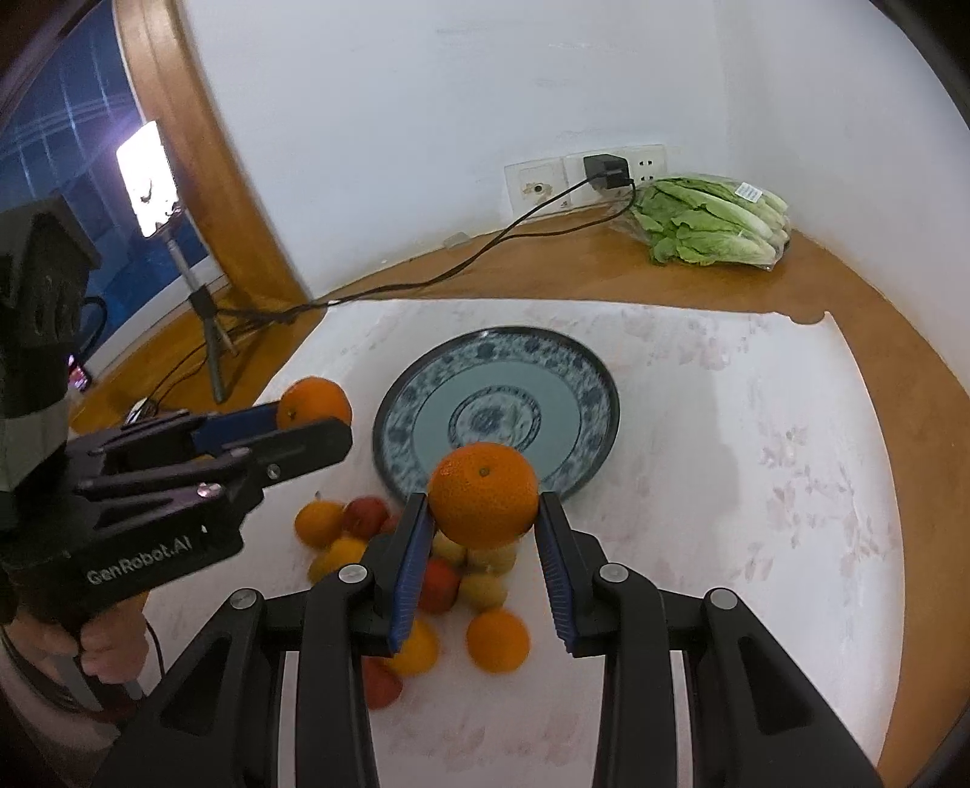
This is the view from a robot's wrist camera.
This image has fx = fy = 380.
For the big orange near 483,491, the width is 34 mm.
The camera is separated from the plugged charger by 398 mm.
